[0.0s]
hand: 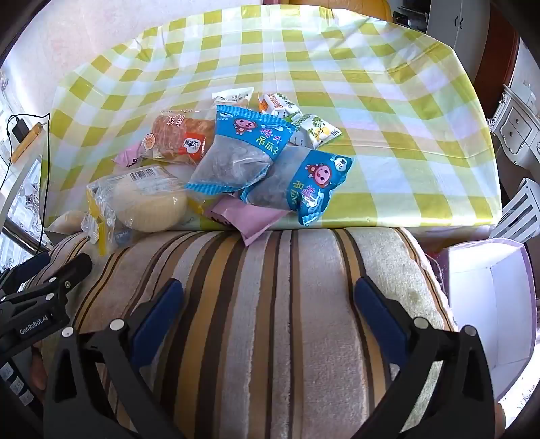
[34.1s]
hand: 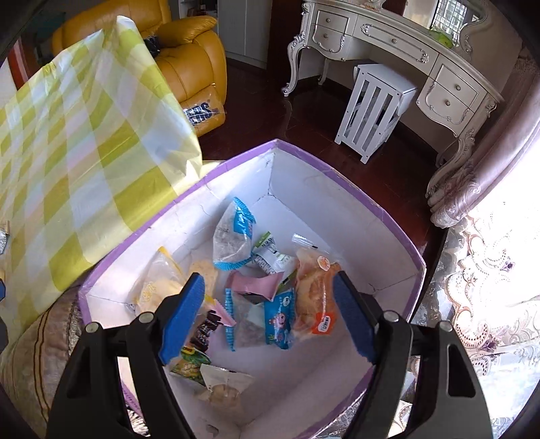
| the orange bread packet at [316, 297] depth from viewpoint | 8.6 inches |
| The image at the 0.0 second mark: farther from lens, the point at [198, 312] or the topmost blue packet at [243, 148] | the topmost blue packet at [243, 148] |
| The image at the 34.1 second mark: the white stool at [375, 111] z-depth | 30.9 inches |
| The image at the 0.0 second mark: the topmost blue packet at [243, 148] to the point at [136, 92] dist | 18.1 inches |
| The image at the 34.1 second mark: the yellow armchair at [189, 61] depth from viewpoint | 26.8 inches |
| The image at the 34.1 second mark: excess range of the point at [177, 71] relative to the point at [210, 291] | 16.3 inches |
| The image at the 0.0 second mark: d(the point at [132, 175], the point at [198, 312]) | 5.4 inches |
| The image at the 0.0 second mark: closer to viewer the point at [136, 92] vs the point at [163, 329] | the point at [163, 329] |
